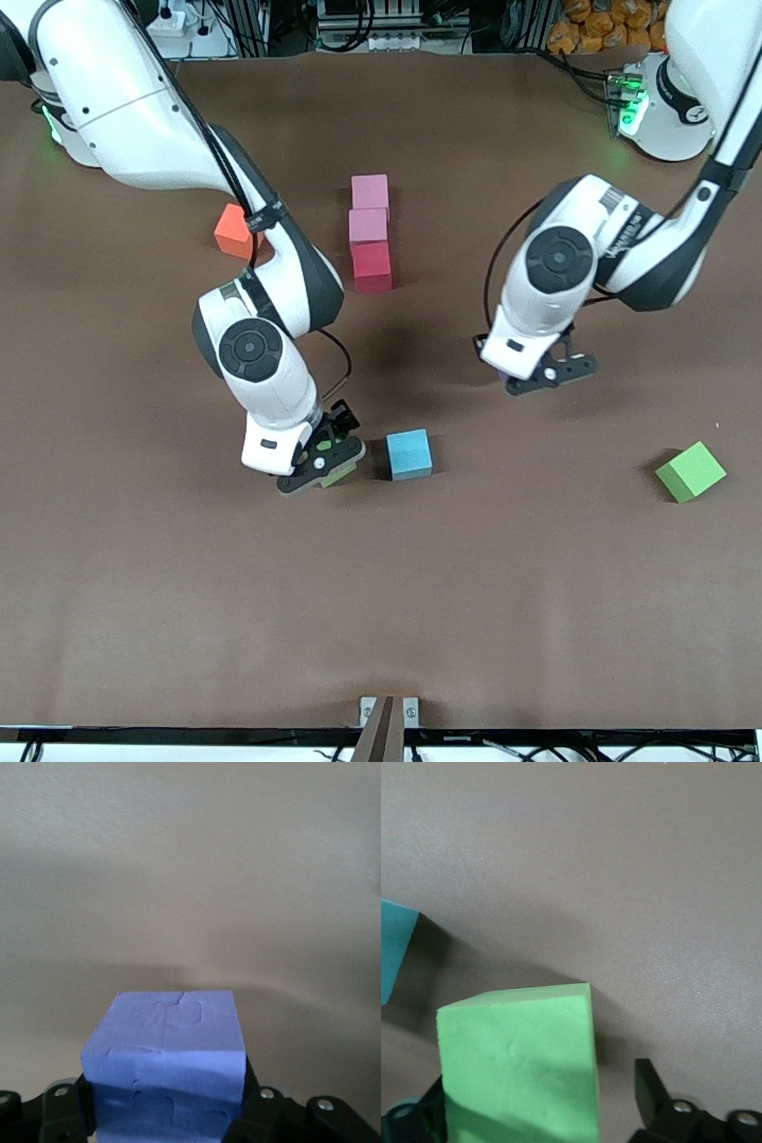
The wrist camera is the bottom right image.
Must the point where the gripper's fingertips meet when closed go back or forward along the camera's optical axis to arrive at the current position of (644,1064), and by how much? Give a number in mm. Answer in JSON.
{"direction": "back", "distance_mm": 22}

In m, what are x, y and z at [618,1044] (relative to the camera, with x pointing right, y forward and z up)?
(0.027, 0.176, -0.053)

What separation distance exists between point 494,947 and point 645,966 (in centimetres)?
8.8

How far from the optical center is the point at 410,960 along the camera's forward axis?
0.18 meters

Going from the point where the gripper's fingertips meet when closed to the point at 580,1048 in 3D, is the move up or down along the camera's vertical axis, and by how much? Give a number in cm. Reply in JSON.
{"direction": "up", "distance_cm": 2.5}

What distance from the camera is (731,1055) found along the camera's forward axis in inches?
6.79

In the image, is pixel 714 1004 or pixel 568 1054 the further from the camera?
pixel 714 1004

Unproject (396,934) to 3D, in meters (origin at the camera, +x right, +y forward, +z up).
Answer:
(-0.097, 0.169, 0.010)

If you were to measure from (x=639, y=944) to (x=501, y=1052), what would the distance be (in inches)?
3.88

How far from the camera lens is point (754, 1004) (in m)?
0.17

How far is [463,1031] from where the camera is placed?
11.6 cm

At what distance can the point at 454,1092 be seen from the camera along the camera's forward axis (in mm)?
117

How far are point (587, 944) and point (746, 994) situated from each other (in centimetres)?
9.5

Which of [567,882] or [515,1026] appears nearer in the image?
[515,1026]

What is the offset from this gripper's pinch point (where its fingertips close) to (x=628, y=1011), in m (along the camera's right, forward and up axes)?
(0.043, 0.012, 0.027)

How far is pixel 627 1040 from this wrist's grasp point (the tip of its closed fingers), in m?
0.04

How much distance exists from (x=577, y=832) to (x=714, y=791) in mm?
81

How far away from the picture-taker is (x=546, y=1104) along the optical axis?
11.4 cm

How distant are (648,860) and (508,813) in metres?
0.09

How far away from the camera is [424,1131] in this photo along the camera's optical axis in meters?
0.09

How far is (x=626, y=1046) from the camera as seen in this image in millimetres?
176

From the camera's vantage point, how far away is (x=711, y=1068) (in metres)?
0.17

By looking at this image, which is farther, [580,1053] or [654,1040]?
[654,1040]

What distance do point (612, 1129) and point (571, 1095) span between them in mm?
82

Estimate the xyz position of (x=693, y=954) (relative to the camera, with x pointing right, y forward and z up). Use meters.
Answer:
(0.069, 0.174, -0.001)
